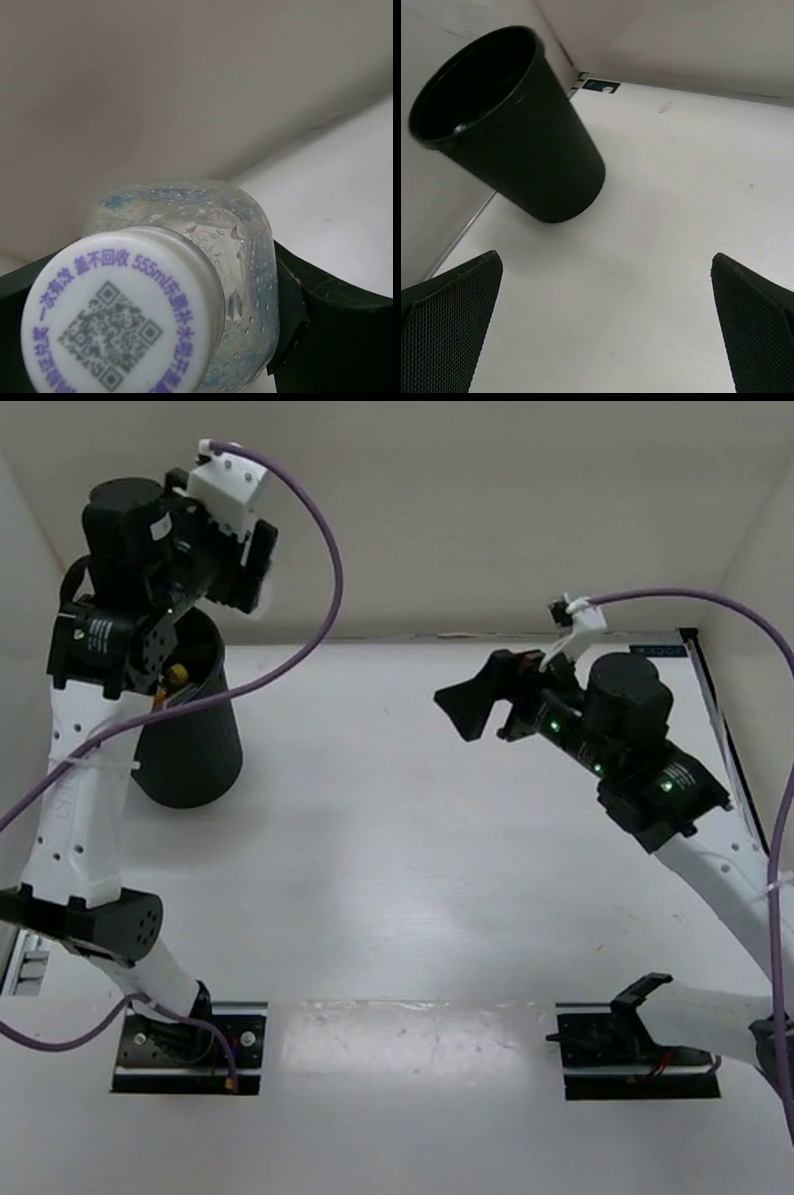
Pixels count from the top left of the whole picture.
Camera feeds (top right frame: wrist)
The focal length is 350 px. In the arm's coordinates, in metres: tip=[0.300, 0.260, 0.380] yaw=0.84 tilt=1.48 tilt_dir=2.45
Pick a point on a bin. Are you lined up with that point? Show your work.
Bin: at (544, 158)
Spot straight below the gripper: (733, 387)
Offset right in the picture ≈ -0.207 m
Offset up in the picture ≈ 0.306 m
Picture right, in the arm's axes = (cos(yaw), sin(yaw)) = (cos(0.84), sin(0.84)) = (0.667, 0.745)
Picture up, in the arm's axes = (-sin(yaw), cos(yaw)) = (-0.745, 0.667)
Move = offset right · picture right + offset up · picture up = -0.207 · (0.667, 0.745) + 0.306 · (-0.745, 0.667) = (-0.366, 0.050) m
New position = tip + move = (0.300, 0.260) + (-0.366, 0.050) = (-0.066, 0.310) m
Length of the move = √((-0.366)² + 0.050²) = 0.369 m
Lined up (within 0.02 m)? 0.369 ≥ 0.02, so no
